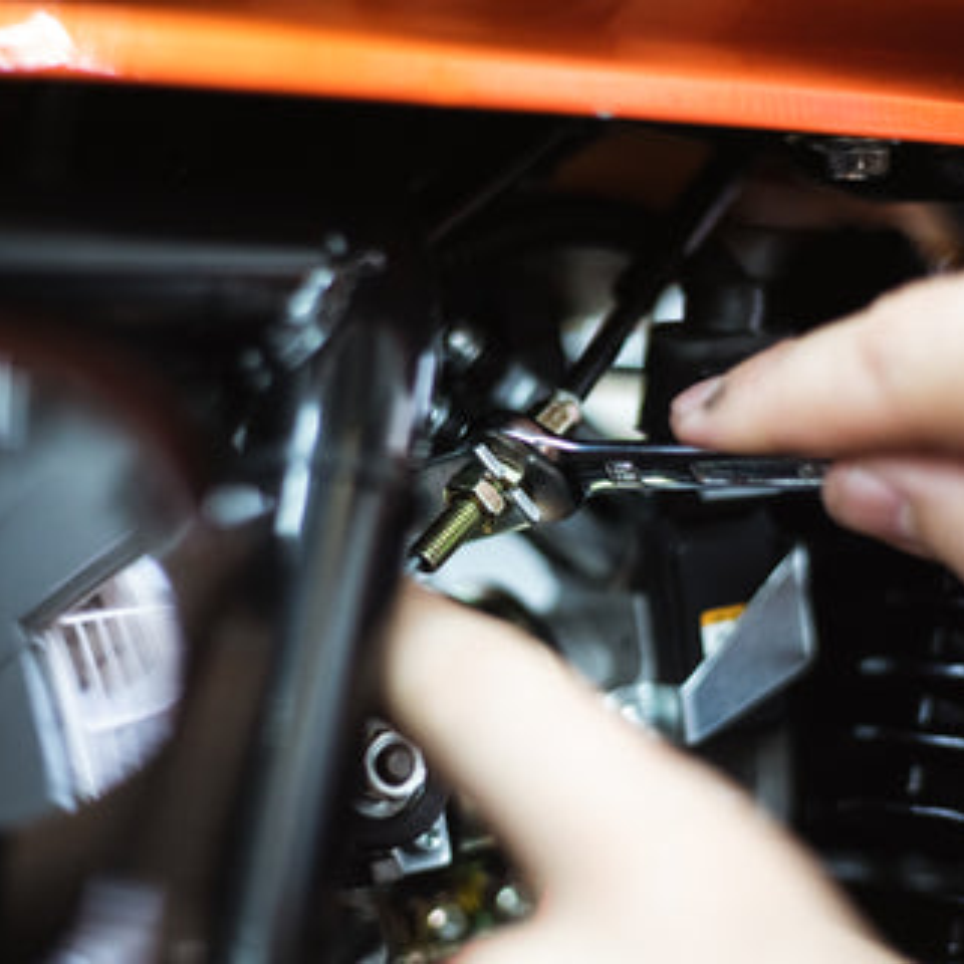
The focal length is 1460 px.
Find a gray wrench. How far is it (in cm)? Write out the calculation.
Pixel: (579, 474)
Edges: (447, 495), (823, 462)
Span in the image = sqrt((823 - 447)**2 + (495 - 462)**2) = 377 px
True span ~ 6.8 cm
Depth = focal length * true span / span in the image = 1460 * 6.8 / 377 = 26.3 cm
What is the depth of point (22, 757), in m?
0.227
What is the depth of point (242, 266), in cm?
23.2
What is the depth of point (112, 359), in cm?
23.4
